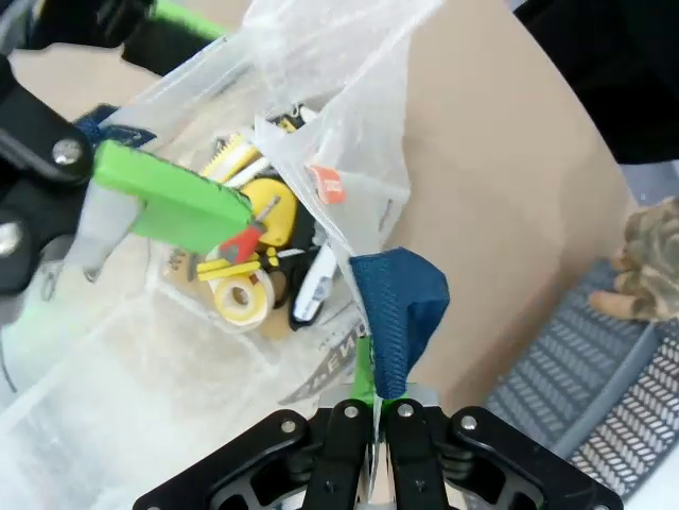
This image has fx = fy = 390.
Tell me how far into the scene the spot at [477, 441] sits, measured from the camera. That's 3.4 in.
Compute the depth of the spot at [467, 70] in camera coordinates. 13.3 in, roughly.
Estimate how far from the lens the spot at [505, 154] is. Maybe 13.9 in.
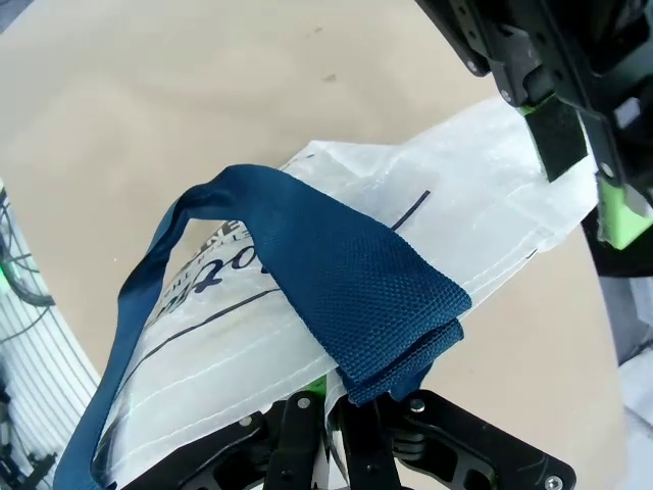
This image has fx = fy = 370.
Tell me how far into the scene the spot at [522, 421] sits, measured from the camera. That's 14.4 in.
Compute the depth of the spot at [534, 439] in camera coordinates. 14.3 in, roughly.
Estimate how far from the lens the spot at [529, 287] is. Maybe 14.1 in.
